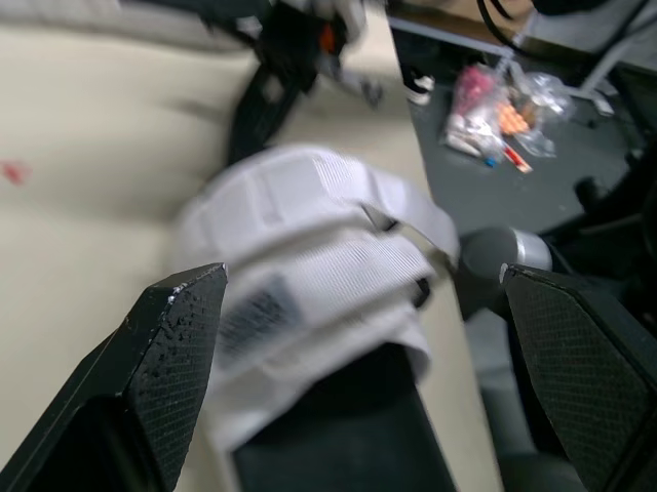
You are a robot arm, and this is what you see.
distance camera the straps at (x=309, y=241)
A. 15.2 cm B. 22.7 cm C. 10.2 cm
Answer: A. 15.2 cm
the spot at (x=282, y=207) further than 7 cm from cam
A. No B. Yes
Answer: B. Yes
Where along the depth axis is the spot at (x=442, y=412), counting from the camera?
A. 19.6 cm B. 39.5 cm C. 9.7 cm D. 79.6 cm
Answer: A. 19.6 cm
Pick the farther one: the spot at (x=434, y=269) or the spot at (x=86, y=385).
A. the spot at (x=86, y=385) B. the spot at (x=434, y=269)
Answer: B. the spot at (x=434, y=269)
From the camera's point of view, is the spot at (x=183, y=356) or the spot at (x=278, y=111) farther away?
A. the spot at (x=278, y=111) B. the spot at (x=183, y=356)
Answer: A. the spot at (x=278, y=111)
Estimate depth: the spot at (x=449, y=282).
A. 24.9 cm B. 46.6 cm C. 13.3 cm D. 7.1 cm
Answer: A. 24.9 cm
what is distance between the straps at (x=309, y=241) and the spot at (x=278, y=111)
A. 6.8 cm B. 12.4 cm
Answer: B. 12.4 cm
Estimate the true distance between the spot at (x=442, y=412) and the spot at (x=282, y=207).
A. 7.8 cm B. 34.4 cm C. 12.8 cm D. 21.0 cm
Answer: C. 12.8 cm
